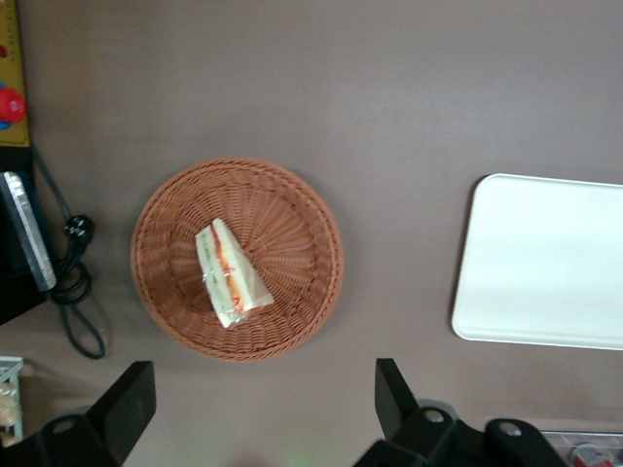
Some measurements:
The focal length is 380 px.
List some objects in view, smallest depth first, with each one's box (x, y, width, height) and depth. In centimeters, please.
- wrapped sandwich: [196, 218, 78, 110], 47.2 cm
- brown wicker basket: [131, 158, 213, 203], 55.2 cm
- black power cord: [31, 146, 75, 214], 55.8 cm
- white tray: [452, 174, 171, 176], 58.7 cm

